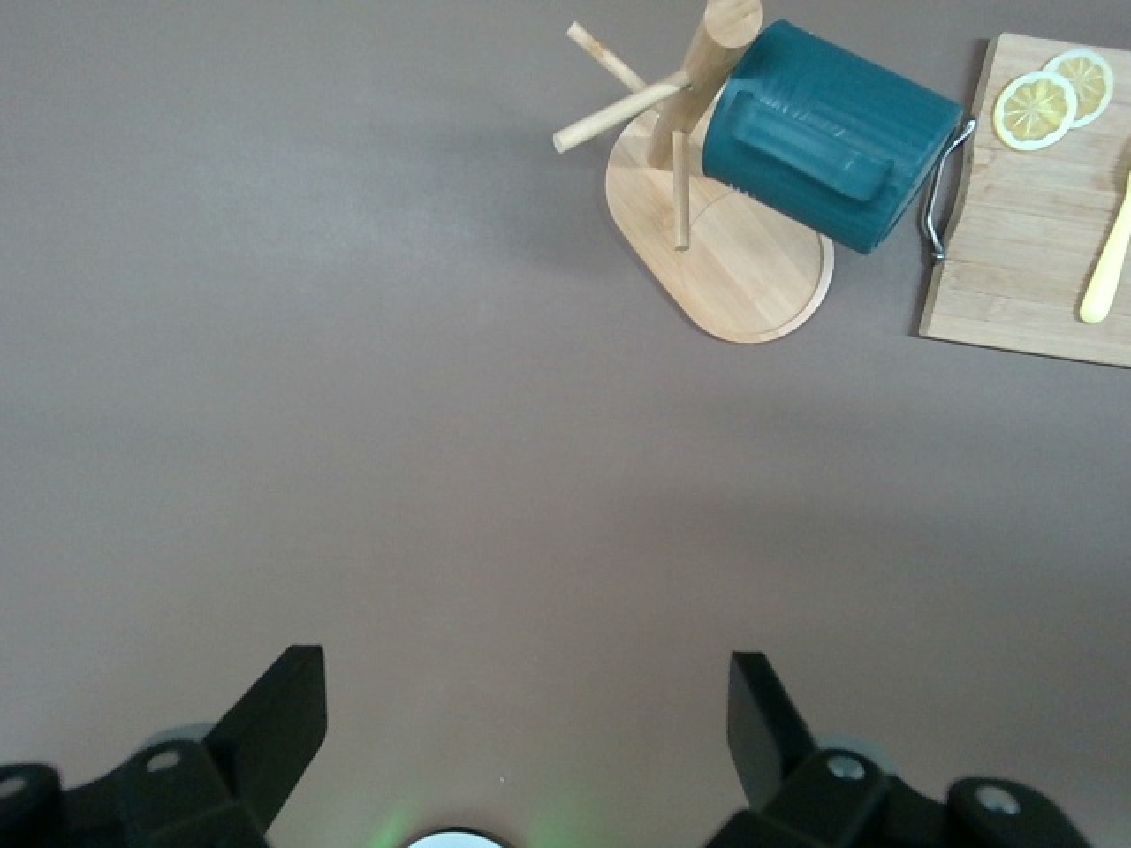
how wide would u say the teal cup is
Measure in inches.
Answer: 3.9 inches
